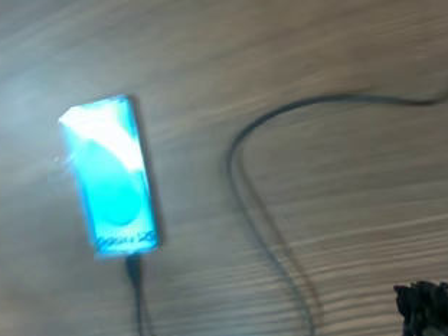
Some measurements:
What's the camera depth reading for the phone?
A: 21.9 cm
B: 10.6 cm
C: 45.1 cm
Answer: C
What's your best estimate of how long the phone is?
A: 10.4 cm
B: 14.8 cm
Answer: B
